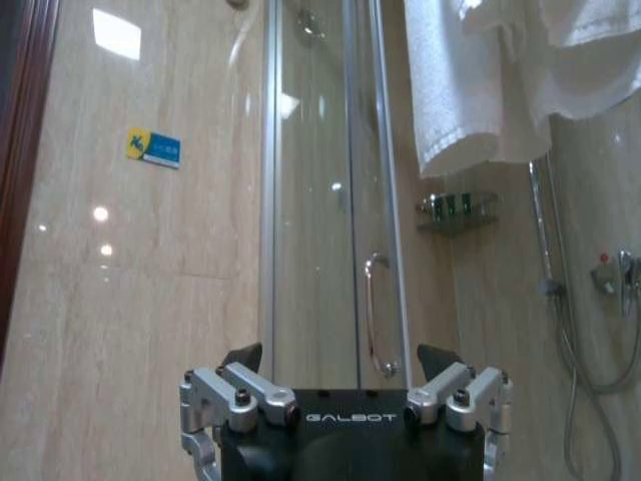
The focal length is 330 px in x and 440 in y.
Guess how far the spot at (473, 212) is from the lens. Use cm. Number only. 127.8
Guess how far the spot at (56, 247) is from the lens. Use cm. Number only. 68.6
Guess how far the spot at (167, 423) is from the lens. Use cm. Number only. 72.4
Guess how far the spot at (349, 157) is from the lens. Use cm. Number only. 63.0
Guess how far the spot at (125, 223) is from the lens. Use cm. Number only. 75.9
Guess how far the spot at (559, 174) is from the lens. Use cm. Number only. 107.1
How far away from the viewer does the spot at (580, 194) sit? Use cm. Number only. 101.6
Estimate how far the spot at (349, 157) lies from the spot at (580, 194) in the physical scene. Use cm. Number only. 85.9
